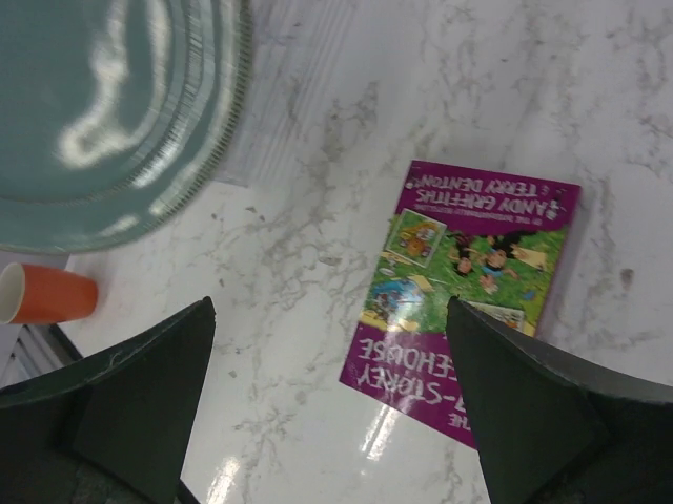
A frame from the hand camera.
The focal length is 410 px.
Measured from the fingertips, the purple book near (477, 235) is 19.7 cm away.
I need to move sideways to line up with the teal plate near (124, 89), and the move is 11.1 cm to the left.
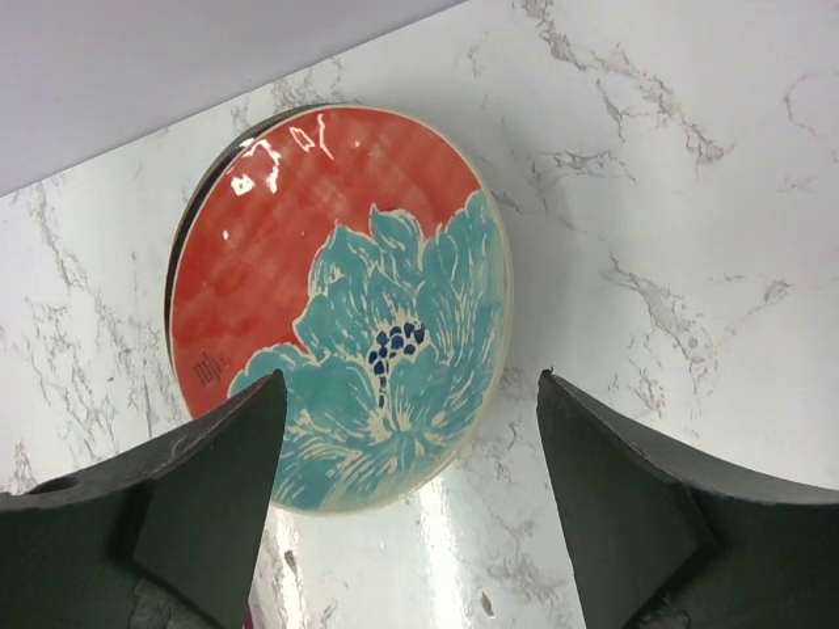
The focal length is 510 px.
Measured from the fingertips, the teal flower is 11.7 cm away.
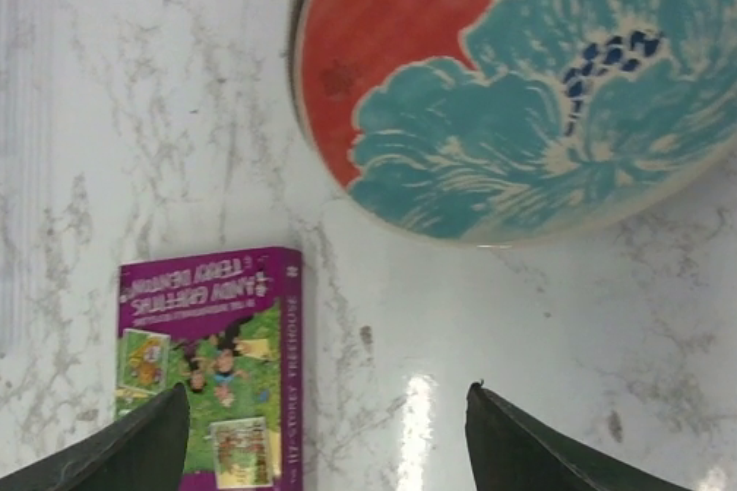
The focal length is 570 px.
Measured from the fingertips, the purple book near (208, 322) is 20.3 cm away.
